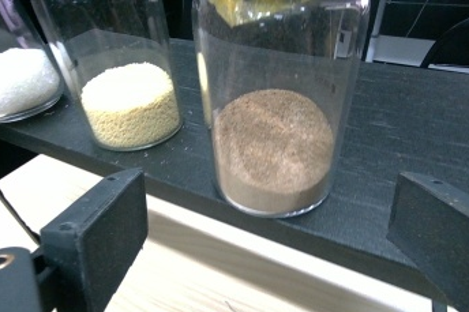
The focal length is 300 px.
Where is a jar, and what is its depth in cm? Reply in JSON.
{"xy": [280, 47], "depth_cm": 8.8}
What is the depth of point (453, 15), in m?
1.571
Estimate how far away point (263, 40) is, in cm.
8.7
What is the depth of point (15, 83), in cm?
18.9
